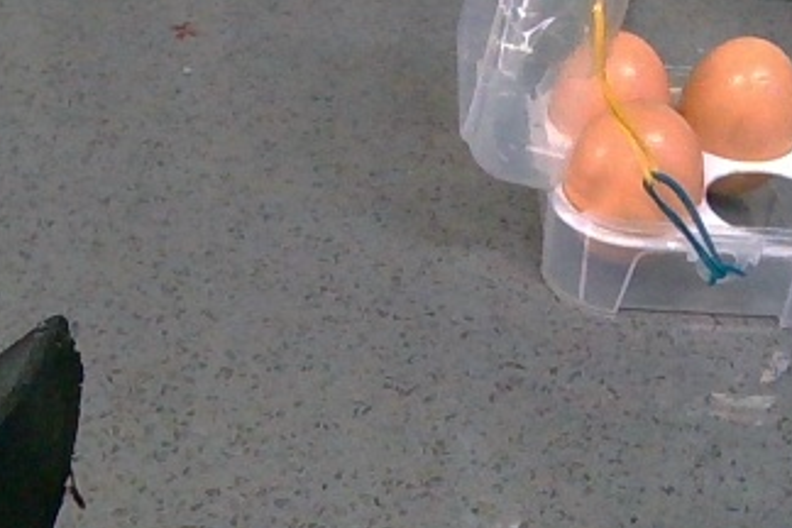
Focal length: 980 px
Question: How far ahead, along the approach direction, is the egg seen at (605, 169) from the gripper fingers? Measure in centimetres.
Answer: about 17.1 cm

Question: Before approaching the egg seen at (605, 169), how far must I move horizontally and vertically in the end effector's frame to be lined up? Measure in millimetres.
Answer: right 56 mm, then down 82 mm

